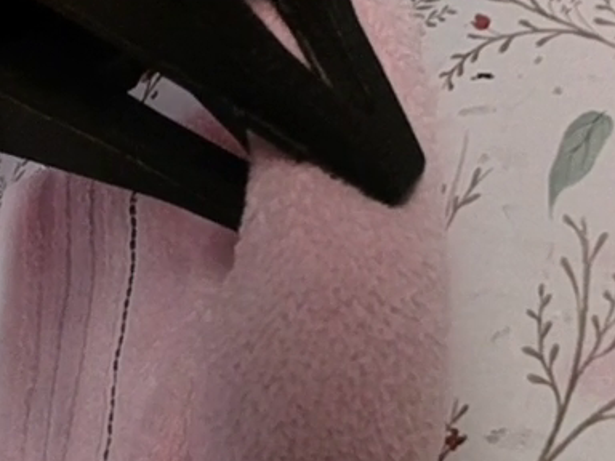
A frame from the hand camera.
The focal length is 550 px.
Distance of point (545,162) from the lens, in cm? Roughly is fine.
11cm

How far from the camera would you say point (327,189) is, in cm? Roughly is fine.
9cm

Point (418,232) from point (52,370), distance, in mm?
141mm

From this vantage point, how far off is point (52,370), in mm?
171mm

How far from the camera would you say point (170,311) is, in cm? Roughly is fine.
15cm

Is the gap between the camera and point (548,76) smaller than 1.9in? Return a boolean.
false

